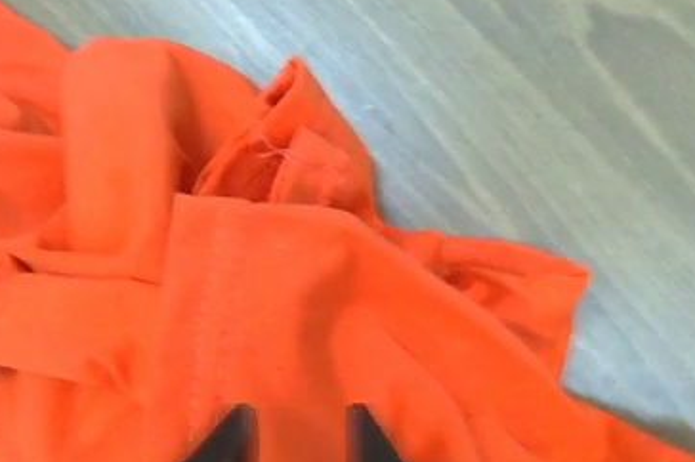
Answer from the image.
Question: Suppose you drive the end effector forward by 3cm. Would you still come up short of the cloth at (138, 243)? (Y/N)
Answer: Y

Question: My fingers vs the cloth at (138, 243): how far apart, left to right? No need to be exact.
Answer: Left 5cm

